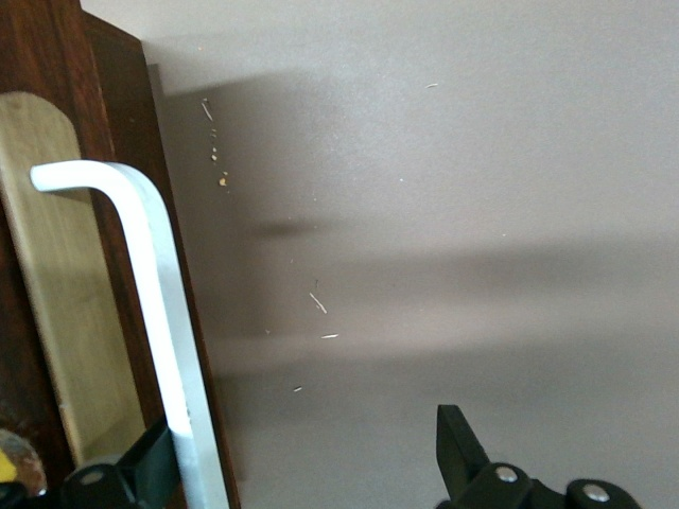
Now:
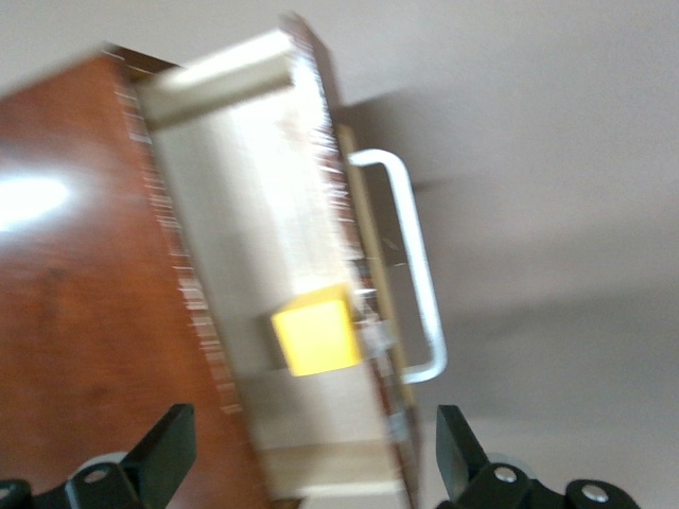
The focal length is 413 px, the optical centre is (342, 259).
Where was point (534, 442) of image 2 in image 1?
out of view
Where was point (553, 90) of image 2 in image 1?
[598, 87]
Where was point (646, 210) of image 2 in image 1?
out of view
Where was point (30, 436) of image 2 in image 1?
out of view
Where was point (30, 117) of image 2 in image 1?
out of view
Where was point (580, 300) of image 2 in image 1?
[598, 424]
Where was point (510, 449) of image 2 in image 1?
out of view
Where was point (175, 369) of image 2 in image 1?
out of view
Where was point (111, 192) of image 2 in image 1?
out of view
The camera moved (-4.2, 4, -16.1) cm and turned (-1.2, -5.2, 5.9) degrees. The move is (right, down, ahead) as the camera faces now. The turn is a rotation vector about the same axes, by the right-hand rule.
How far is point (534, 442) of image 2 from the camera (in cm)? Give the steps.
In image 1: out of view, so can't triangulate
Estimated depth ≈ 45.0 cm
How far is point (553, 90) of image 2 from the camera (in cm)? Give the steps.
In image 1: (598, 87)
Lens distortion: small
Corrected for the turn = (598, 87) rotated by (1.2, 5.2, -5.9) degrees = (635, 36)
Disparity in x = 635 - 553 = 82 px
Pixels from centre = 635 - 342 = 293 px
Depth = (focal length * move right - pixels from centre * move ahead) / disparity = (413 * (-4.2) - 293 * (-16.1)) / 82 = (-1734.6 - (-4717.3)) / 82 = 2982.7 / 82 = 36.4 cm
